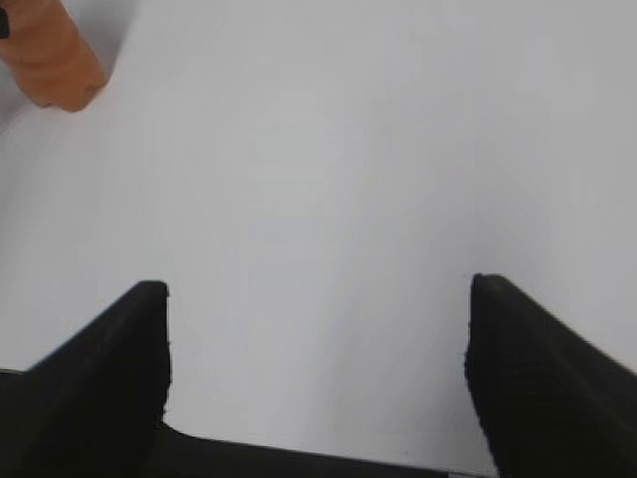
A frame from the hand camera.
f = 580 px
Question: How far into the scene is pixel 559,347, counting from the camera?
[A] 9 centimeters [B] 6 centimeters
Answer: [A] 9 centimeters

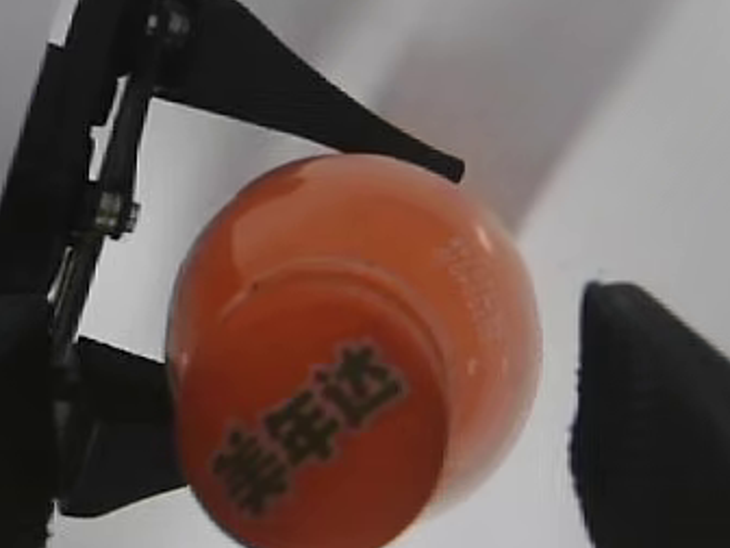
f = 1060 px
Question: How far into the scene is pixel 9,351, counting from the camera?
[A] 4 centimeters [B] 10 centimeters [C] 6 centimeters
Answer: [B] 10 centimeters

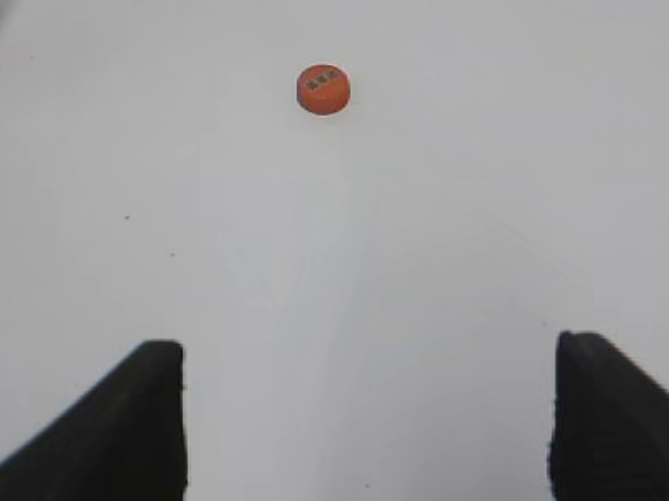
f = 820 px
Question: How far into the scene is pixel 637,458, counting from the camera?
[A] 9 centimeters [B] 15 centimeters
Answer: [A] 9 centimeters

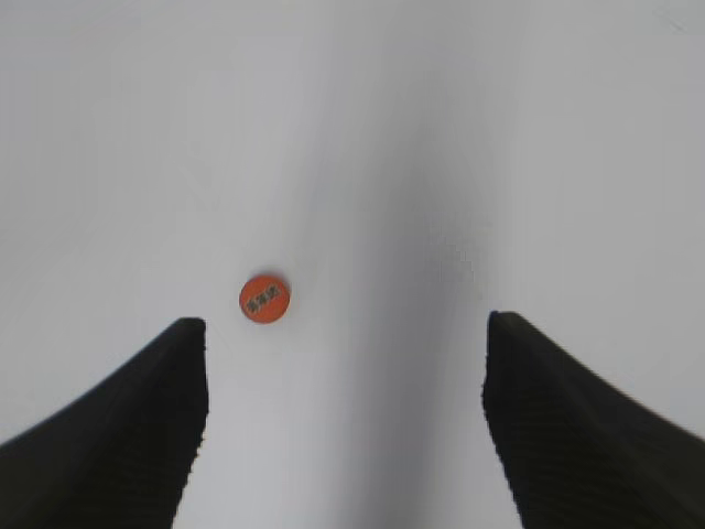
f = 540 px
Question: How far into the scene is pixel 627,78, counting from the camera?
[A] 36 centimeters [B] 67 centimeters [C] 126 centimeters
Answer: [A] 36 centimeters

